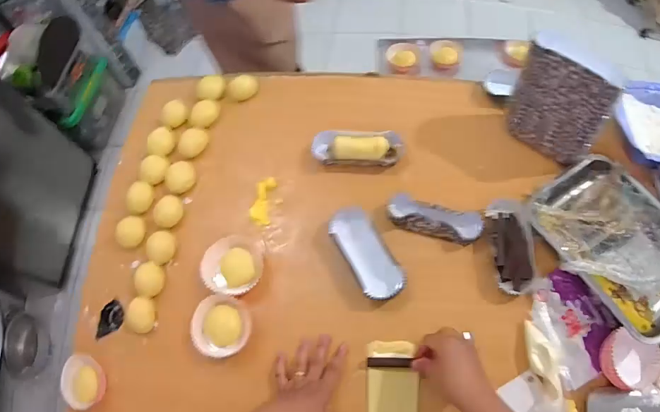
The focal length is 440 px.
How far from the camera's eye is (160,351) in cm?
61.5

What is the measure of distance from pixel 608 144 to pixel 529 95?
17.0 cm

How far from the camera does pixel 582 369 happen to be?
507 millimetres

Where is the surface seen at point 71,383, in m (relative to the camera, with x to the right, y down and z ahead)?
(-0.444, 0.276, 0.588)

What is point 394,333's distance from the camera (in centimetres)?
59.0

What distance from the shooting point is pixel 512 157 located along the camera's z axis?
0.67 metres

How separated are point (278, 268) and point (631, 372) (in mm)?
539

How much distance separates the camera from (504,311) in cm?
57.3

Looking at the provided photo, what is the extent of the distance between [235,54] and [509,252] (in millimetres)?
778

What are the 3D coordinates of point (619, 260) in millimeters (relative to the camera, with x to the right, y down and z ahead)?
(423, 72, 532)

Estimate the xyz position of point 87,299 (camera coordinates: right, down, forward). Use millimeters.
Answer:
(-444, 154, 685)

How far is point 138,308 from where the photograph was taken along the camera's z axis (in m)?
0.65

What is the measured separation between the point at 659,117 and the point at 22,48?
2093mm

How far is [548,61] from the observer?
20.84 inches

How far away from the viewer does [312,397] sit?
536 mm

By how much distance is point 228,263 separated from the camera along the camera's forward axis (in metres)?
0.65
